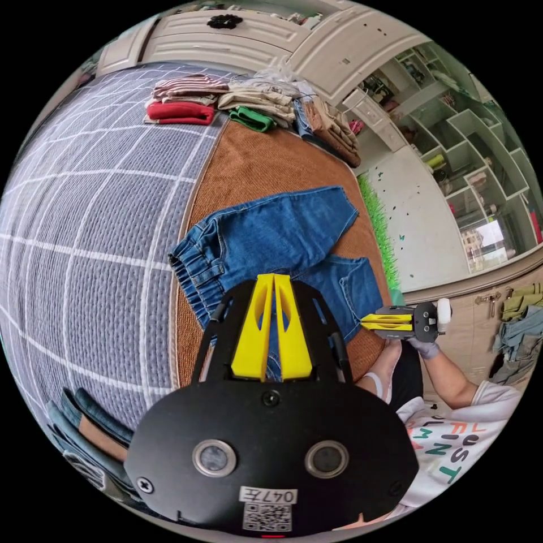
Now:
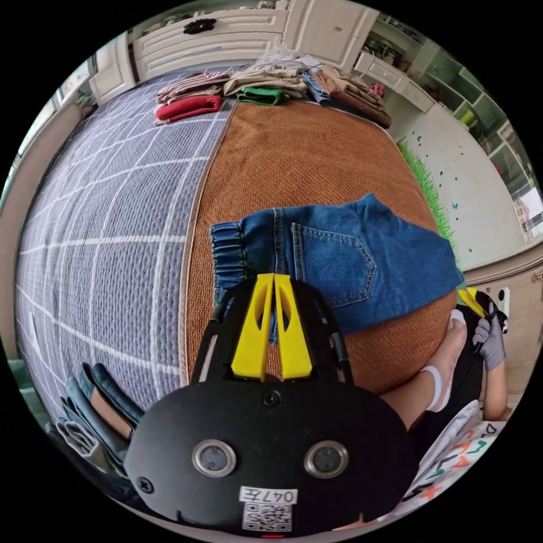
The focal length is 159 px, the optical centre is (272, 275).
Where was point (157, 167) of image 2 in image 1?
[141, 178]
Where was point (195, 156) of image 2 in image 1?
[181, 176]
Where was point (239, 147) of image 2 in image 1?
[225, 176]
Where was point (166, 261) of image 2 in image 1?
[152, 288]
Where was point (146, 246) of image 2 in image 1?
[130, 269]
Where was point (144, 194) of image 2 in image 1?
[126, 208]
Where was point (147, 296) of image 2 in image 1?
[134, 322]
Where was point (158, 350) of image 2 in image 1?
[149, 375]
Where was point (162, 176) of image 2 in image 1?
[146, 191]
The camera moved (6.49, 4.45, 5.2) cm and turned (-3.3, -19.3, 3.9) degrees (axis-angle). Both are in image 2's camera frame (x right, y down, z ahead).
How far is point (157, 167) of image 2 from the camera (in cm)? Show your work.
In image 1: (141, 178)
Lens distortion: too large to triangulate
Depth ≈ 28.5 cm
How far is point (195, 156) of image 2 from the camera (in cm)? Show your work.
In image 1: (181, 176)
Lens distortion: too large to triangulate
Depth ≈ 30.3 cm
